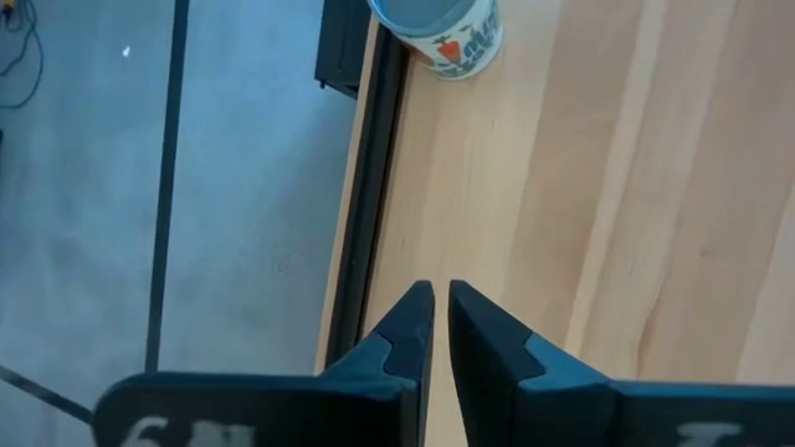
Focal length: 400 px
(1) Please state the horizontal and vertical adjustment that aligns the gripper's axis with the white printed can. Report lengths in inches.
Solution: 0.8 in to the right and 2.8 in up
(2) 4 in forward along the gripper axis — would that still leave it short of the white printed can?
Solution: yes
